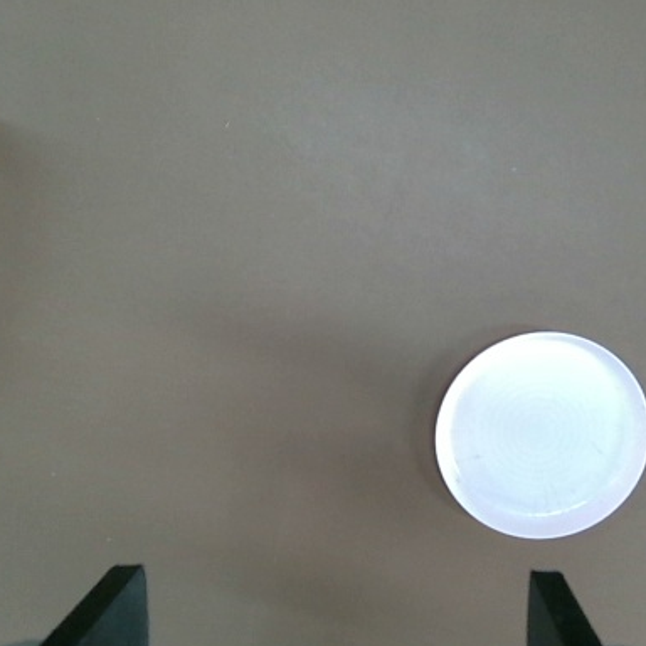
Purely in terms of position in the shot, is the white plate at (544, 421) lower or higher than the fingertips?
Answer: Higher
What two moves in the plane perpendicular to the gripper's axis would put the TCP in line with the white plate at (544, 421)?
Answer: Right by 15.2 centimeters and down by 4.9 centimeters
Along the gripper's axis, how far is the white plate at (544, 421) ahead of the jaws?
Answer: 39.7 centimeters
